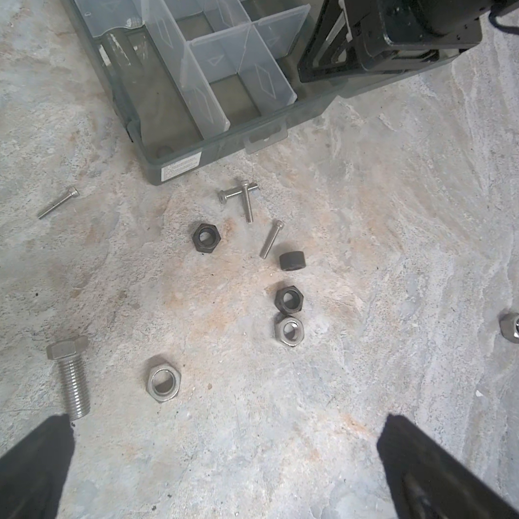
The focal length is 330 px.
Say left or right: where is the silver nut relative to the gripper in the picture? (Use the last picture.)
left
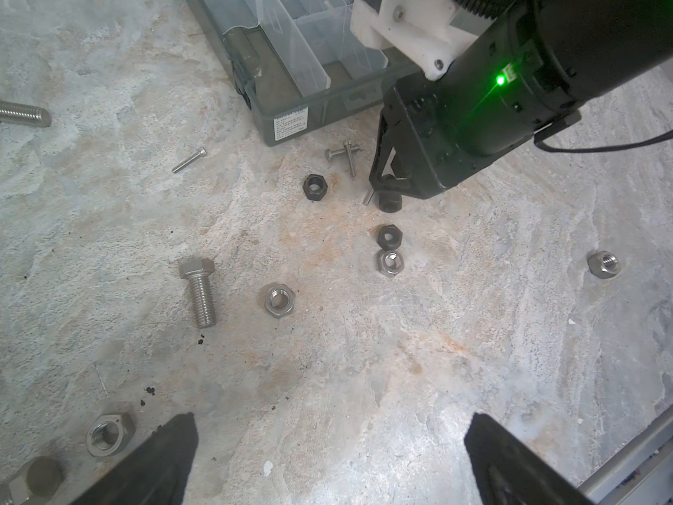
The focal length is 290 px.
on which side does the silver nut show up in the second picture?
left
